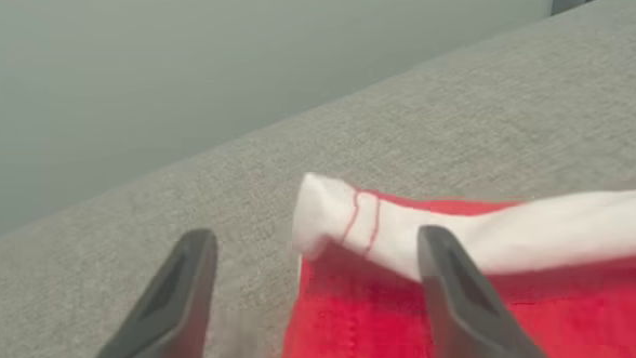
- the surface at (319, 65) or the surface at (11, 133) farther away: the surface at (319, 65)
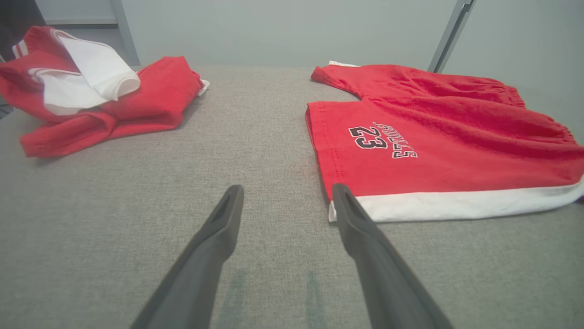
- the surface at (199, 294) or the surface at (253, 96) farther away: the surface at (253, 96)
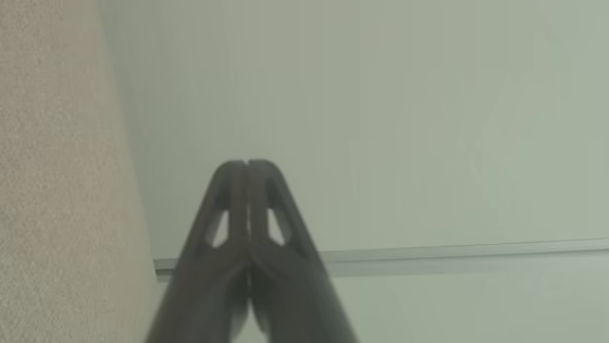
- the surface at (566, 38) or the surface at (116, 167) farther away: the surface at (566, 38)
